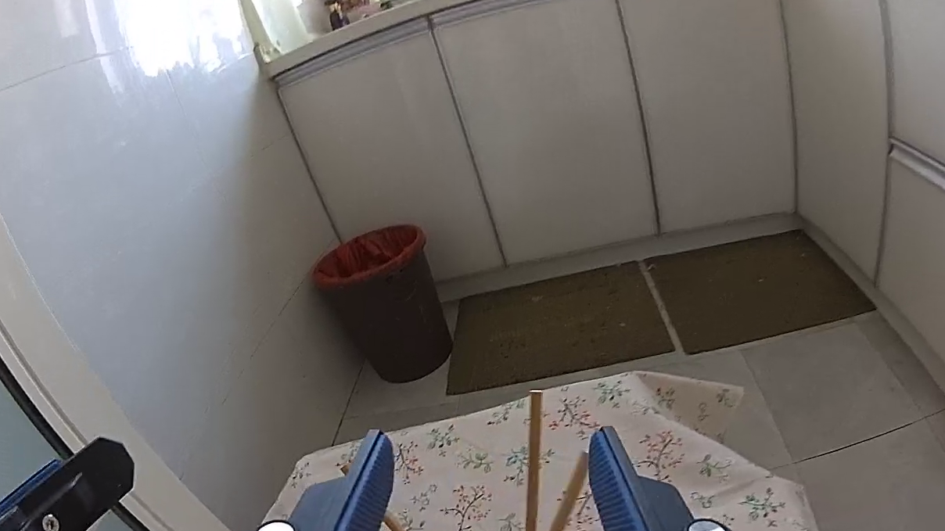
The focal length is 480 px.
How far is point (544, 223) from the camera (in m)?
1.171
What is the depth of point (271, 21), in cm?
92.1
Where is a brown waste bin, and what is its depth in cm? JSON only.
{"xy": [376, 284], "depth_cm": 95.1}
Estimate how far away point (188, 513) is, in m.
0.446
